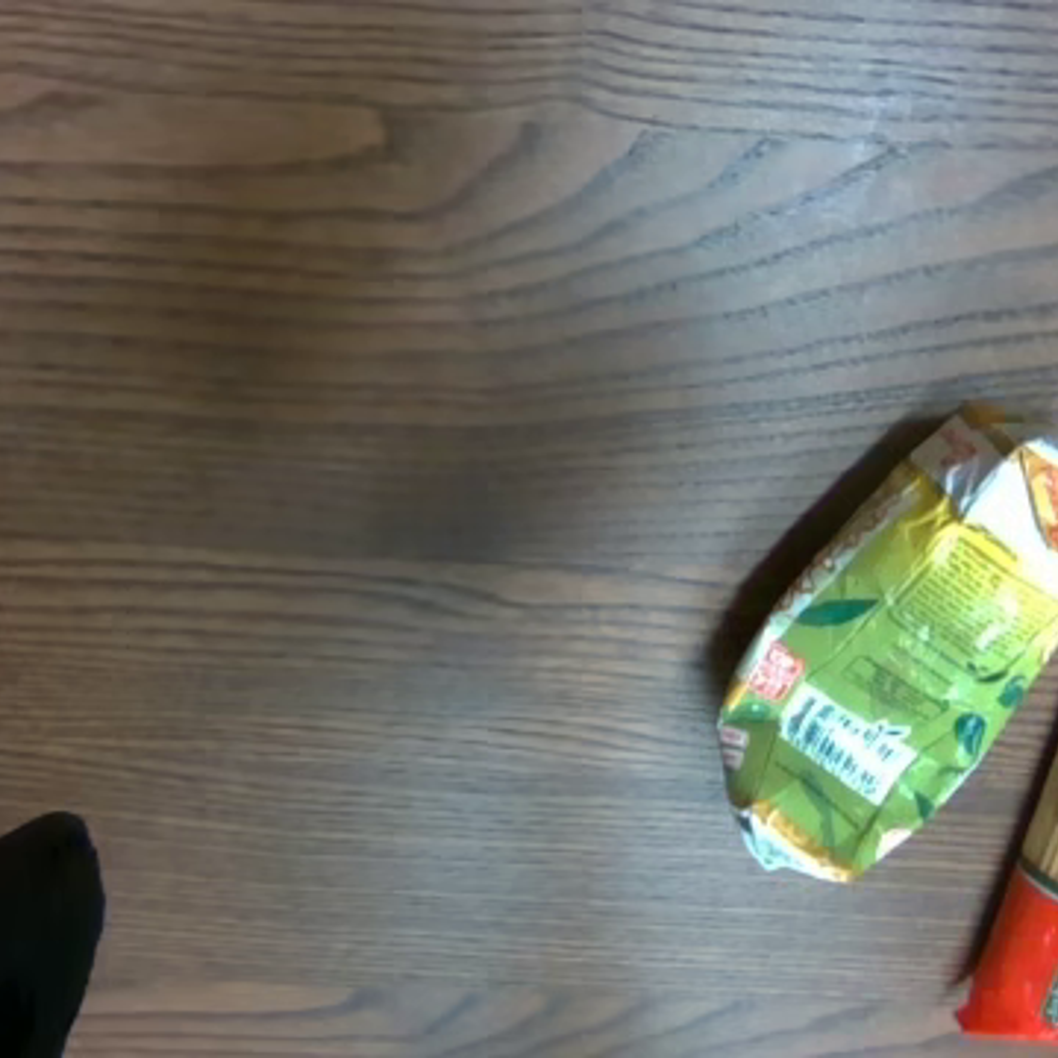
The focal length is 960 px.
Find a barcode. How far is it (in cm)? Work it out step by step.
Pixel: (859, 750)
Edge pixels: (798, 703), (902, 775)
Size in the image = √((902 - 798)² + (775 - 703)²) = 126 px
Physical size ≈ 3.5 cm
Depth = focal length · physical size / size in the image = 960 · 3.5 / 126 = 26.7 cm
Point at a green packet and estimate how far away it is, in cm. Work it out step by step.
Pixel: (918, 621)
Edge pixels: (811, 568), (1010, 710)
Size in the image = √((1010 - 811)² + (710 - 568)²) = 244 px
Physical size ≈ 6.4 cm
Depth = focal length · physical size / size in the image = 960 · 6.4 / 244 = 25.2 cm
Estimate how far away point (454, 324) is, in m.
0.27
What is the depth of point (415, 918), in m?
0.33
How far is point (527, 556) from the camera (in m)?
0.29
